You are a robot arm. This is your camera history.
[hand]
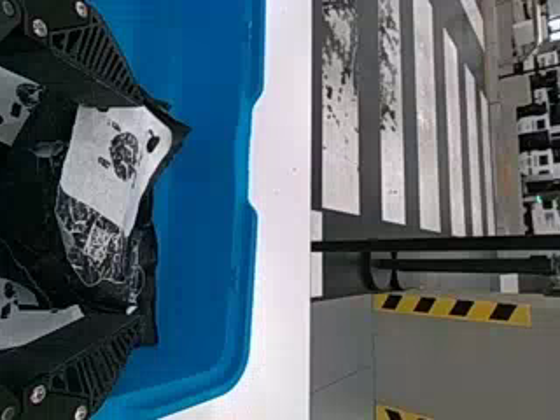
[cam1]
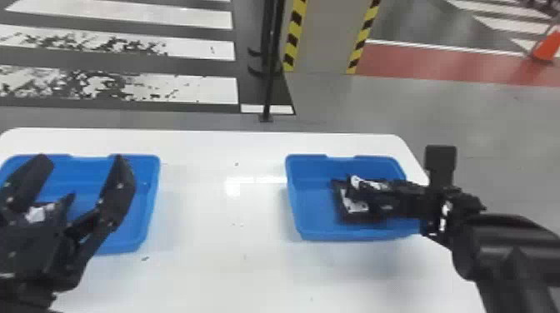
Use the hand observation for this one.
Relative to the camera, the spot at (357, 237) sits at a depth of 2.1 meters.
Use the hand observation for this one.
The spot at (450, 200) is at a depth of 3.8 meters.
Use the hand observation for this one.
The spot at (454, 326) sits 2.0 meters from the camera.
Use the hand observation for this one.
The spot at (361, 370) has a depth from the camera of 2.1 meters.
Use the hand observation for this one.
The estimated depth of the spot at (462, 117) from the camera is 4.5 meters.
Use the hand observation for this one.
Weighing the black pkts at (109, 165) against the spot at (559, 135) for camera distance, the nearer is the black pkts at (109, 165).
